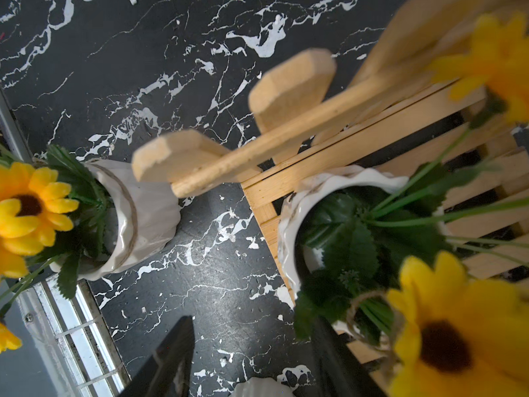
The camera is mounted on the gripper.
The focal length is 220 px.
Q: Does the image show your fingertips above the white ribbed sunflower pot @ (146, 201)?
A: no
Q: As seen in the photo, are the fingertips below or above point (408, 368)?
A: above
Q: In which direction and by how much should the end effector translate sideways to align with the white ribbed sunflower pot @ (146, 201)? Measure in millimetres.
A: left 88
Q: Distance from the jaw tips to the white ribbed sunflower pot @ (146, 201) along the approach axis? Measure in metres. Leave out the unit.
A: 0.098
